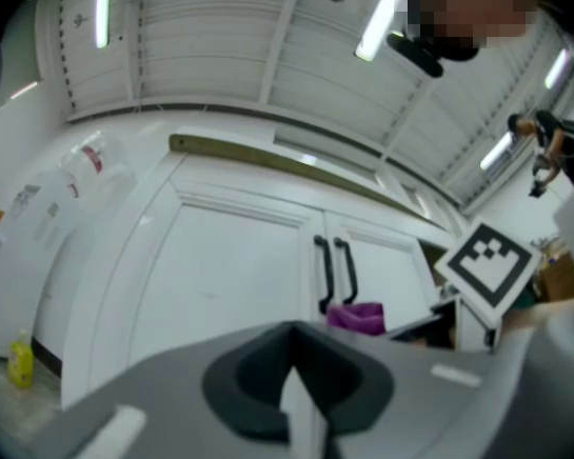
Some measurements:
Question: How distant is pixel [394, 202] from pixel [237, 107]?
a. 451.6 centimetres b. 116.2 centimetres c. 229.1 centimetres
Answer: c.

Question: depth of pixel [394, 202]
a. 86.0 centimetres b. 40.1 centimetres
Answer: b.

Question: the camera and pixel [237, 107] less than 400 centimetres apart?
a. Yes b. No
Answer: a.

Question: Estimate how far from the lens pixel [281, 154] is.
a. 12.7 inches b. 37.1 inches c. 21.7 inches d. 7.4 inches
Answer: a.

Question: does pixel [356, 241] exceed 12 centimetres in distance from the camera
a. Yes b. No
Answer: a.

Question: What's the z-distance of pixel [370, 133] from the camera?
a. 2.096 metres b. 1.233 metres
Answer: a.

